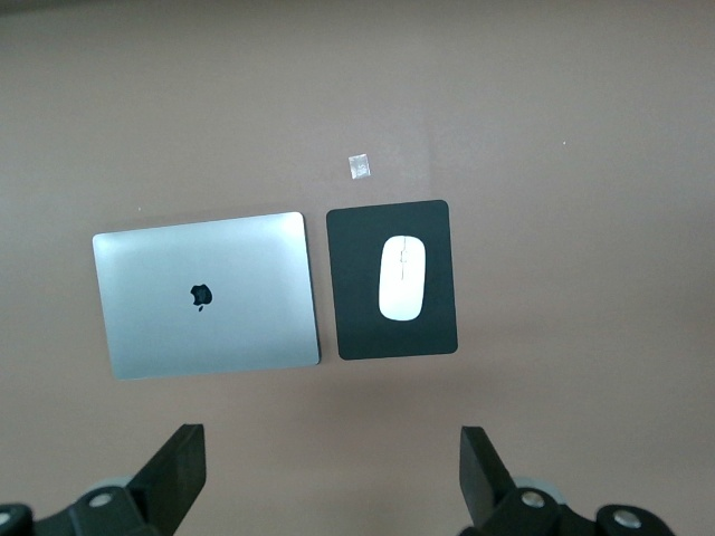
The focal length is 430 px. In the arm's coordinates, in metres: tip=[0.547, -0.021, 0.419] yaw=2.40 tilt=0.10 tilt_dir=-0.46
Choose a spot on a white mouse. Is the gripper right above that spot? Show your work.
White mouse: pixel (403, 251)
Where the gripper would land: (383, 282)
Offset right in the image: about 0.027 m
Offset up in the image: about 0.041 m
Image right, in the arm's axes = (cos(yaw), sin(yaw)) = (cos(2.40), sin(2.40)) = (-0.737, 0.675)
Image up, in the arm's axes = (-sin(yaw), cos(yaw)) = (-0.675, -0.737)
Move = offset right * image right + offset up * image up = 0.027 * (-0.737, 0.675) + 0.041 * (-0.675, -0.737) = (-0.048, -0.012) m
New position = tip + move = (0.547, -0.021) + (-0.048, -0.012) = (0.499, -0.033) m
Length of the move = sqrt((-0.048)^2 + (-0.012)^2) = 0.049 m
Lined up (within 0.02 m)? 0.049 >= 0.02, so no
